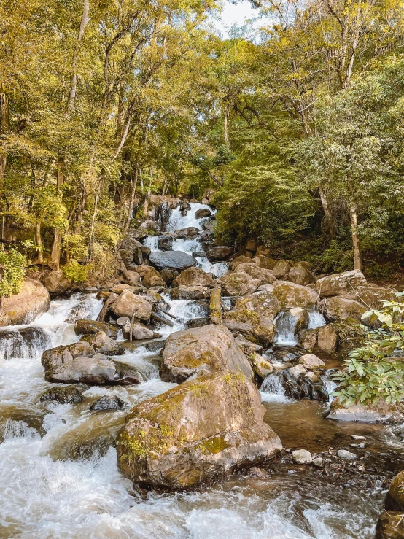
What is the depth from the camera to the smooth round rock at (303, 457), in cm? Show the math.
Opposite edges: (291, 456), (312, 456)
Physical size across the line of sight: about 35.3 cm
Apparent size = 312 - 291 = 21 px
Focal length: about 310 px
Distance from the camera = focal length * physical size / apparent size = 310 * 35.3 / 21 = 521.1 cm
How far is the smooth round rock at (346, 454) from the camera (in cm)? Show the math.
Opposite edges: (336, 452), (356, 457)
Physical size across the line of sight: about 35.3 cm
Apparent size = sqrt((356 - 336)^2 + (457 - 452)^2) = 21 px
Distance from the camera = focal length * physical size / apparent size = 310 * 35.3 / 21 = 521.1 cm
